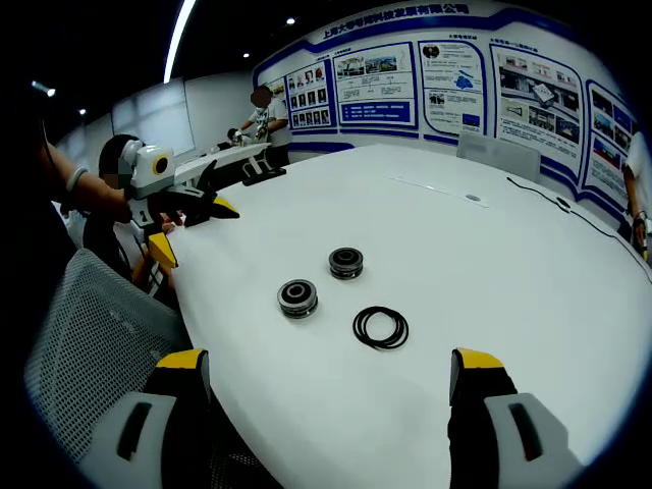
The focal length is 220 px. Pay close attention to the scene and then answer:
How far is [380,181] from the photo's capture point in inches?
21.31

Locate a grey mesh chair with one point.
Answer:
(92, 336)

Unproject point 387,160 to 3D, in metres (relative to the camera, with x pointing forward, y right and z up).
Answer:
(0.767, 0.224, 0.361)

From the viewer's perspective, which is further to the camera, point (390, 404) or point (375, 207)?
point (375, 207)

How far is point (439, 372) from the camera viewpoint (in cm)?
14.6

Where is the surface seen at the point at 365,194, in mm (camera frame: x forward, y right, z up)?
(476, 80, 134)

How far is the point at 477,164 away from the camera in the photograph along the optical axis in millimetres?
764

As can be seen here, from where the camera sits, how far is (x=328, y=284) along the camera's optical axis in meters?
0.249

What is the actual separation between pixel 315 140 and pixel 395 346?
3.282m

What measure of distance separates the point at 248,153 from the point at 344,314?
2097mm

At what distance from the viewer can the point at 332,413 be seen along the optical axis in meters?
0.132

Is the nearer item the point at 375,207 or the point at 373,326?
the point at 373,326

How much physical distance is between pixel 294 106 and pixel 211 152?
147.5 centimetres

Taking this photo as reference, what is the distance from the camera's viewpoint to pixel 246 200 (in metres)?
0.526

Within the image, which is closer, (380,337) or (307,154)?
(380,337)

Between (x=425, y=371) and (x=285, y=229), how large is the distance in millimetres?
304

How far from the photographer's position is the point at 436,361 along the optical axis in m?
0.155

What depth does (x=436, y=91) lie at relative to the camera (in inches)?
57.91
